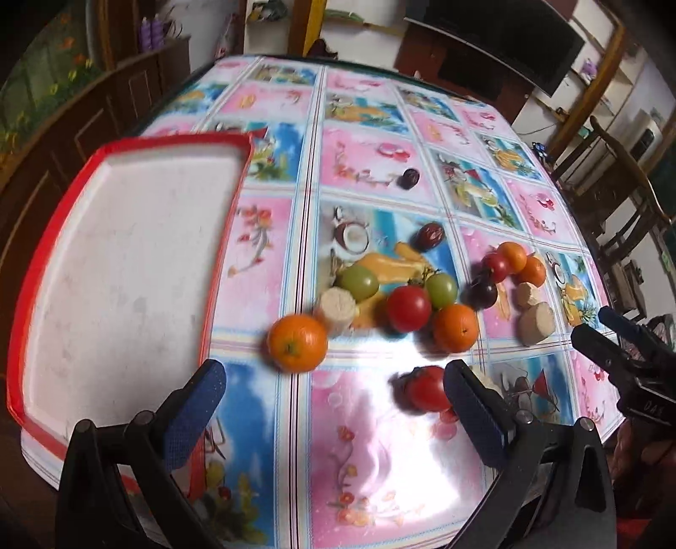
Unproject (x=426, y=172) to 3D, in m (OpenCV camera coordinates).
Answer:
(0.109, -0.136, 0.278)

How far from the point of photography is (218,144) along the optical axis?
0.21m

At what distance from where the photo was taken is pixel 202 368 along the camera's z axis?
0.297ft

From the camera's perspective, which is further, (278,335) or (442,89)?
(442,89)

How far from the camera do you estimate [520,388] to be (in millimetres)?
174

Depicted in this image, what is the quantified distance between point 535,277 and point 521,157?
340 mm

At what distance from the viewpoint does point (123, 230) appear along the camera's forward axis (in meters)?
0.17

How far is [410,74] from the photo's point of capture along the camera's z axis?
1.14 meters

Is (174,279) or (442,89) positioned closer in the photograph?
(174,279)

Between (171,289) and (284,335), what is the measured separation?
0.10 metres

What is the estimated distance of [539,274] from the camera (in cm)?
20.7

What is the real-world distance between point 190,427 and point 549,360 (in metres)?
0.30

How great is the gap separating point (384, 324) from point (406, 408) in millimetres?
61

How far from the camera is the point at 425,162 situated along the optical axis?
0.29m

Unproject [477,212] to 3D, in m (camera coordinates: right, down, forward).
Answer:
(0.167, -0.086, 0.266)

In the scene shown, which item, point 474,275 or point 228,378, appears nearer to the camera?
point 228,378

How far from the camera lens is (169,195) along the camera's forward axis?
194 mm
